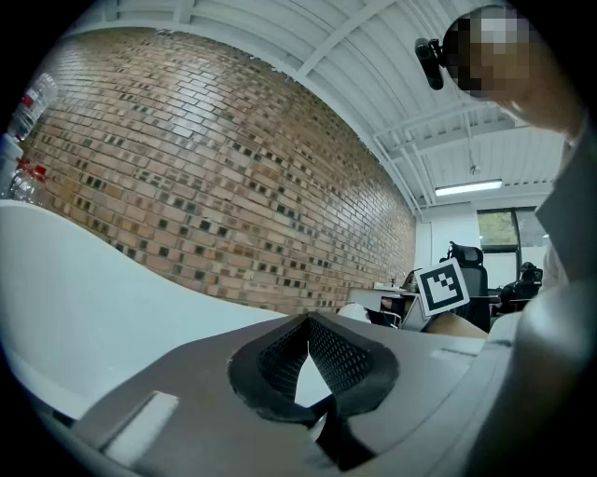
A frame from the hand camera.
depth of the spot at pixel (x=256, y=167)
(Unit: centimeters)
That's 75.3 centimeters.
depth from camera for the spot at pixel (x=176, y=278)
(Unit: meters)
Around 0.518 meters.
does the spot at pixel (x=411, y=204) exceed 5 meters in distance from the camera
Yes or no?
no
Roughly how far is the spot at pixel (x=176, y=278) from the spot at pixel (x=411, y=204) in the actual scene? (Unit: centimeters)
About 365.4 centimeters apart.
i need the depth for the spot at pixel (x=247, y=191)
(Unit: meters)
Roughly 0.725 meters.
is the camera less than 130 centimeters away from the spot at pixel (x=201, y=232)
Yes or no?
yes
